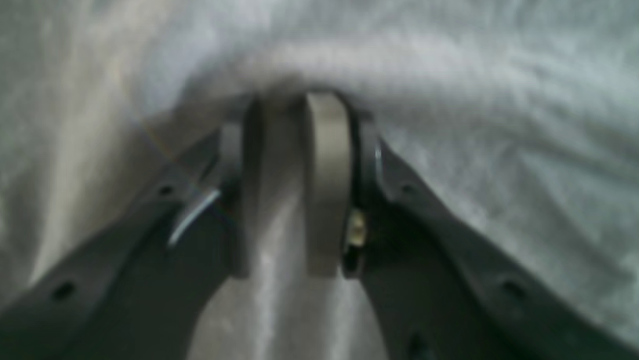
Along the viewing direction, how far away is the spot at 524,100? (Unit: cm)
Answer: 10.9 cm
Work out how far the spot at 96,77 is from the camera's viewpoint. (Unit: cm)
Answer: 11.1 cm
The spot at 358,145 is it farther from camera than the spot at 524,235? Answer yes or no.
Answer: no
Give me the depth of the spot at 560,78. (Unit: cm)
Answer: 10.9 cm
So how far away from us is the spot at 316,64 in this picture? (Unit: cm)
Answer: 11.2 cm
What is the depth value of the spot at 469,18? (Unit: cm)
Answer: 11.0 cm
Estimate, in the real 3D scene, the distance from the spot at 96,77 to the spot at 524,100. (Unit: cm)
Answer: 11.2 cm
